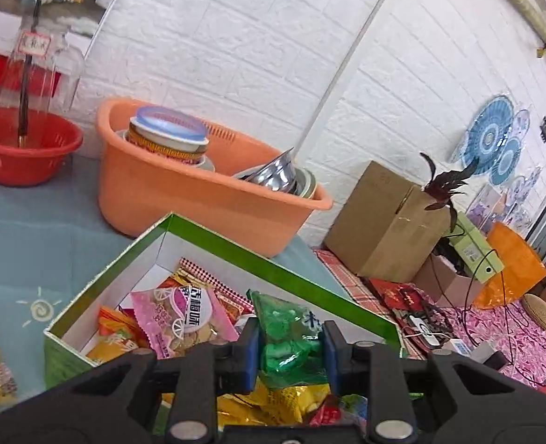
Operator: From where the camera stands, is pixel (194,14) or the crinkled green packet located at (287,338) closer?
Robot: the crinkled green packet located at (287,338)
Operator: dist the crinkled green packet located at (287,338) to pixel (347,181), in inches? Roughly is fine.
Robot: 29 inches
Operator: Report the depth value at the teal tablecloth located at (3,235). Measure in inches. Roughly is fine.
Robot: 11 inches
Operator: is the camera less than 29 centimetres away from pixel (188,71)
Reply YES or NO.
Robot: NO
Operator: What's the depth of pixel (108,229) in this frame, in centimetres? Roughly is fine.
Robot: 39 centimetres
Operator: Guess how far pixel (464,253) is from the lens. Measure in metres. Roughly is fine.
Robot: 0.90 metres
